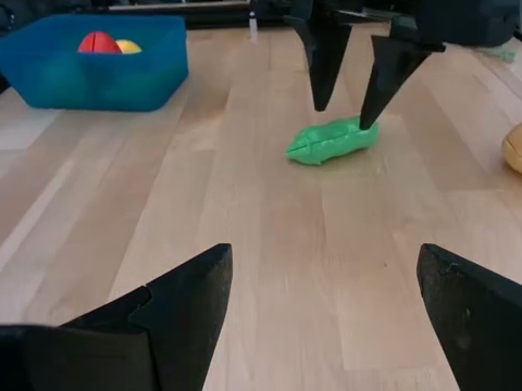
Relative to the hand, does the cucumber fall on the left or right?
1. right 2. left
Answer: 1.
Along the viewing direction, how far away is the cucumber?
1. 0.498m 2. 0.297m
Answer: 2.
